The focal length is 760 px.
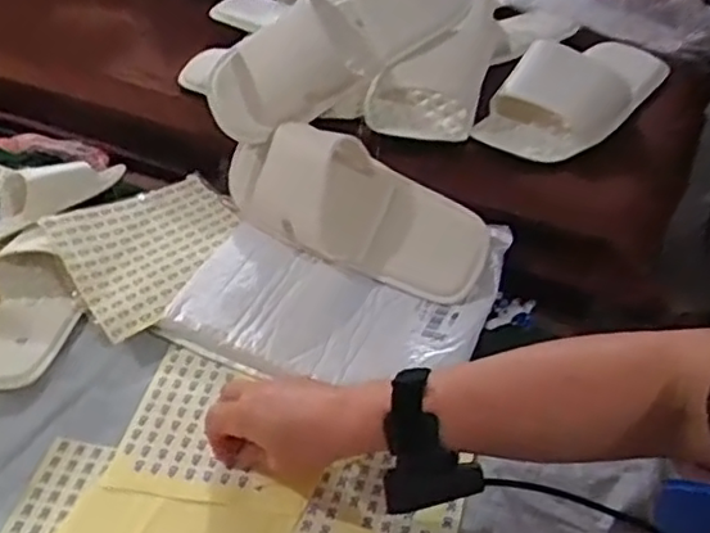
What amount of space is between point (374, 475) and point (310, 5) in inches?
16.79

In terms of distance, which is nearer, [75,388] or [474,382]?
[474,382]

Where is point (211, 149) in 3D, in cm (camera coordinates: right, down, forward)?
(-15.1, -12.2, 80.2)

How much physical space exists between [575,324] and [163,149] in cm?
48.5

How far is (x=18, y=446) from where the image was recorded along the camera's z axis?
0.62 metres

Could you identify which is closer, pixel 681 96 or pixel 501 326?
pixel 501 326

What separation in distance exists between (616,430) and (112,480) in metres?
0.38

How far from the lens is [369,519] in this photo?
0.56 m

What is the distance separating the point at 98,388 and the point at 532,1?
0.68 m

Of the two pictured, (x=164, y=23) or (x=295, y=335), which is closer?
(x=295, y=335)

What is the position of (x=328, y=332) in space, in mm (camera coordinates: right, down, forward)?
(-24, 59, 690)

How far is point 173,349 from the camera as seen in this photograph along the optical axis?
2.248ft

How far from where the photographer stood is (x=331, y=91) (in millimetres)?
731

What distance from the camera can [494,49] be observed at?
869 mm

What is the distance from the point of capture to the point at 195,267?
2.408 ft

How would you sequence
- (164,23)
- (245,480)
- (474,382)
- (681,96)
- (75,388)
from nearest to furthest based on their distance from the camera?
(474,382) → (245,480) → (75,388) → (681,96) → (164,23)

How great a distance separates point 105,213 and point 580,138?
47.5 cm

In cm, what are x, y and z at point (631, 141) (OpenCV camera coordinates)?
(26.7, -12.0, 73.1)

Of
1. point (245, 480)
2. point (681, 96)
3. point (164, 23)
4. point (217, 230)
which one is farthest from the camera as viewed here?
point (164, 23)

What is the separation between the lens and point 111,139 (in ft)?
2.92

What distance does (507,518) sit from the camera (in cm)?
55.1

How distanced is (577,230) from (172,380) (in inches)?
14.80

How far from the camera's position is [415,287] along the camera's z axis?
68.7 centimetres
